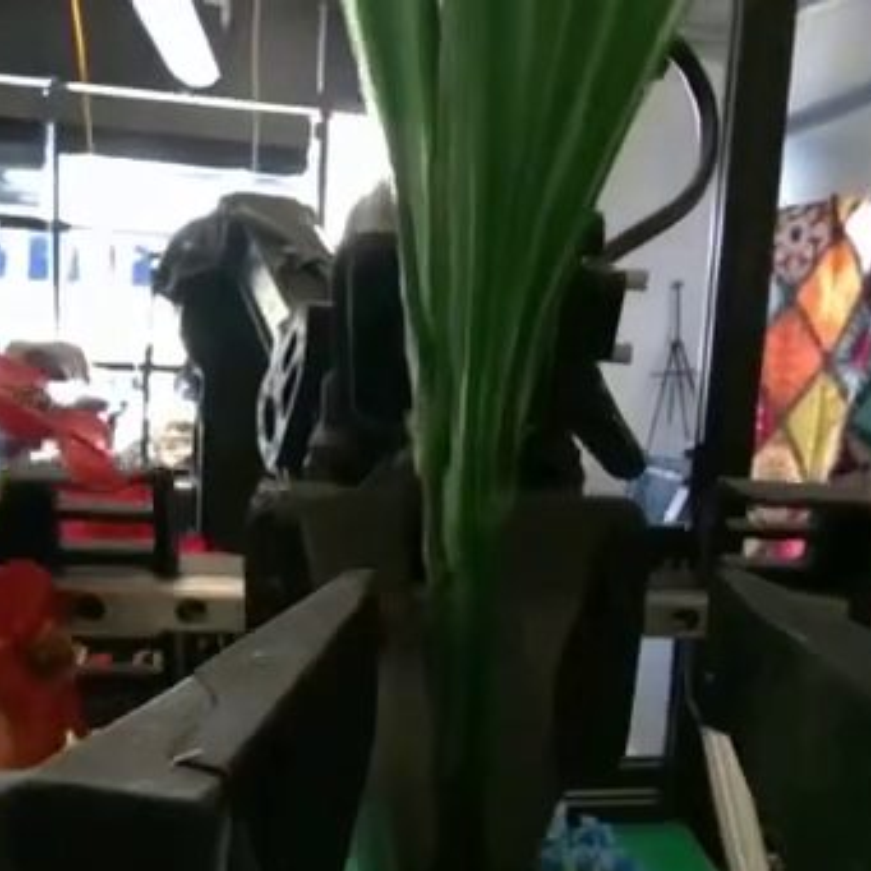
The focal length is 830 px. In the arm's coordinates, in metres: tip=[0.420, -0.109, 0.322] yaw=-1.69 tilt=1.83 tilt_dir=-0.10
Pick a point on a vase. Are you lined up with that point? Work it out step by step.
Vase: at (542, 652)
Where the gripper would land, going straight down: (529, 786)
Offset right in the picture ≈ 0.003 m
Offset up in the picture ≈ 0.012 m
Picture right, in the arm's axes = (cos(yaw), sin(yaw)) = (cos(-1.69), sin(-1.69)) = (-0.119, -0.993)
Picture up, in the arm's axes = (-sin(yaw), cos(yaw)) = (0.993, -0.119)
Move = offset right × picture right + offset up × picture up = 0.003 × (-0.119, -0.993) + 0.012 × (0.993, -0.119) = (0.012, -0.004) m
Target = tip + move = (0.420, -0.109) + (0.012, -0.004) = (0.432, -0.113) m
Distance to move = √(0.012² + (-0.004)²) = 0.013 m
Lined up (within 0.02 m)? 0.013 < 0.02, so yes
